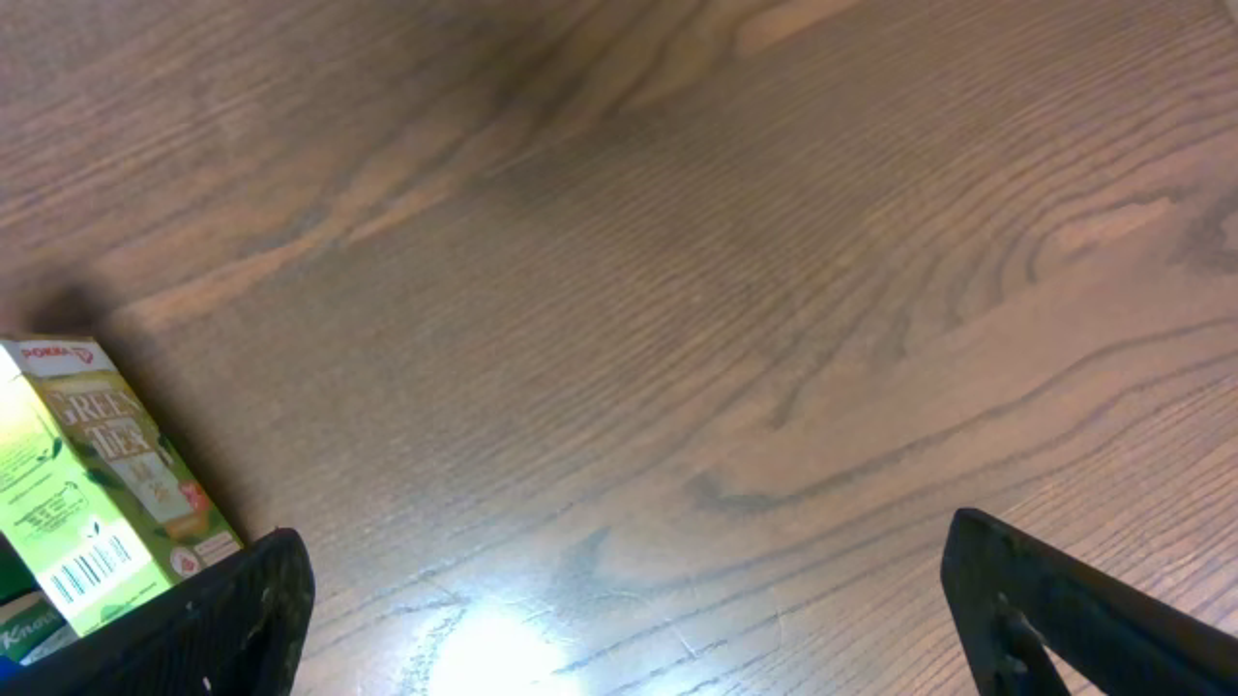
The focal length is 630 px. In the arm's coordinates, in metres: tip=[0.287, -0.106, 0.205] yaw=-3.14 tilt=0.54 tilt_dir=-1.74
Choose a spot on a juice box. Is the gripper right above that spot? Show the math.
Juice box: at (113, 524)
Going straight down, the gripper lands at: (571, 460)
Gap right in the picture: about -0.175 m
Gap up in the picture: about -0.021 m
Picture right, in the arm's axes = (cos(yaw), sin(yaw)) = (cos(-3.14), sin(-3.14)) = (-1.000, -0.002)
Picture up, in the arm's axes = (-sin(yaw), cos(yaw)) = (0.002, -1.000)
Move = gap right * picture right + gap up * picture up = -0.175 * (-1.000, -0.002) + (-0.021) * (0.002, -1.000) = (0.175, 0.021) m
Target = tip + move = (0.287, -0.106) + (0.175, 0.021) = (0.462, -0.085) m
Length of the move = sqrt(0.175^2 + 0.021^2) = 0.176 m
Lined up (within 0.02 m)? 0.176 >= 0.02, so no
